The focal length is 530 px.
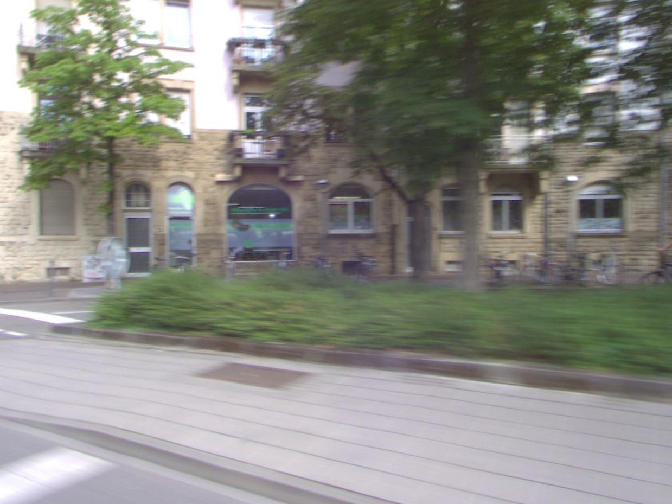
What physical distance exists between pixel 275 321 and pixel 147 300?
2.33 metres

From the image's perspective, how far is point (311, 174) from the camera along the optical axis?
22.0 metres

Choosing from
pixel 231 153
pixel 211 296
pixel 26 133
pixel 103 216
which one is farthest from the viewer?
pixel 231 153

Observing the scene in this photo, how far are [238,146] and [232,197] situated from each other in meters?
4.26

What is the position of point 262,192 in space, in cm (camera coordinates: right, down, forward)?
(-319, -247, 2279)

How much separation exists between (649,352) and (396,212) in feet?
58.4

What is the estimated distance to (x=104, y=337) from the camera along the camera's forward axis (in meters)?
8.11

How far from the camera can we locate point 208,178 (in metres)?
21.2

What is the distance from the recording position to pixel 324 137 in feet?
64.1

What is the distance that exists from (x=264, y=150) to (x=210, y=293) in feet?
46.3

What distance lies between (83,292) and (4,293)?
2.27 m

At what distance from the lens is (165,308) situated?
7.79 meters

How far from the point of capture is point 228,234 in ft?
70.3

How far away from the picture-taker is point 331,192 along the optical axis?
22293mm

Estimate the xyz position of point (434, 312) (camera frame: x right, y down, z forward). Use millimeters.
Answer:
(1212, 720, 6577)

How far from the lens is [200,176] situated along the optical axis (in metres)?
21.1

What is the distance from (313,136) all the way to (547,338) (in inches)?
589

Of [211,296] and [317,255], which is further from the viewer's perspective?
[317,255]

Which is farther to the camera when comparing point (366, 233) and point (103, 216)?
point (366, 233)

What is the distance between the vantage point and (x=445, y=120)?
676 centimetres

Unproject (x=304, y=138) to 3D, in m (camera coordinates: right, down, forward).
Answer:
(-1.17, -3.97, 19.38)

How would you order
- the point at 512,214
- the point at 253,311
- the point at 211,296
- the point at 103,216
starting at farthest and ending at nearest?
the point at 512,214 > the point at 103,216 > the point at 211,296 > the point at 253,311

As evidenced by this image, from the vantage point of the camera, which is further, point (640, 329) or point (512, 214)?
point (512, 214)
